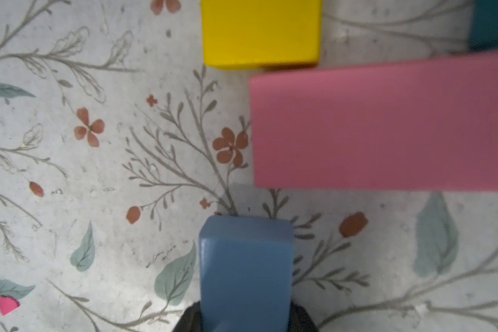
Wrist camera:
Suppose the light blue block seen at (x=245, y=247) and the pink block seen at (x=418, y=124) switched positions. On which side of the pink block seen at (x=418, y=124) would the light blue block seen at (x=245, y=247) then be, right or left? Answer in JSON.
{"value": "right"}
Which has less clearance from the photo's bottom edge, the light blue block seen at (x=245, y=247) or the pink block seen at (x=418, y=124)? Answer in JSON.
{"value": "the light blue block"}
Sweeping a vertical line from the image's left edge toward its right, would it reach the light blue block seen at (x=245, y=247) before the pink block seen at (x=418, y=124)? Answer in JSON.
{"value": "yes"}
